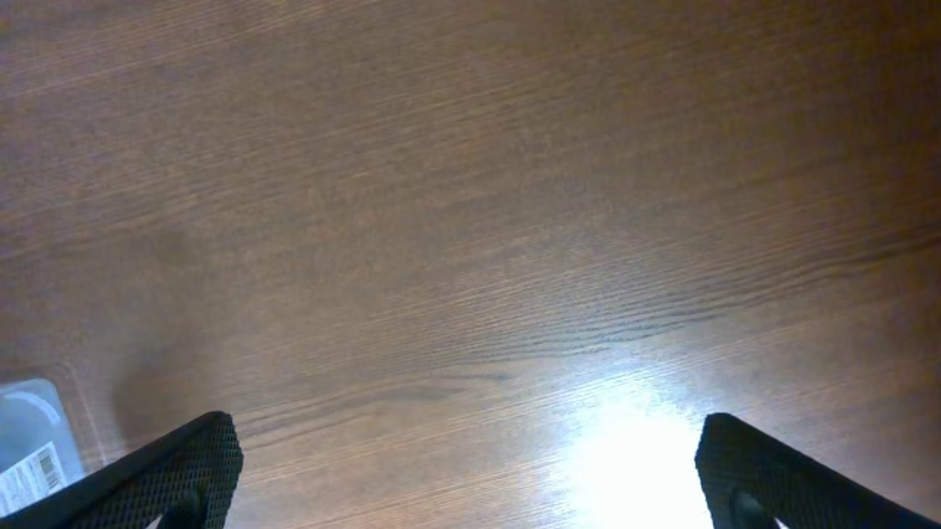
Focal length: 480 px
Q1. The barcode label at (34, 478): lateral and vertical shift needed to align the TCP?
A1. Left 27.2 centimetres, down 17.6 centimetres

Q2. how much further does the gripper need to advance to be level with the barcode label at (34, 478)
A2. Around 14.1 centimetres

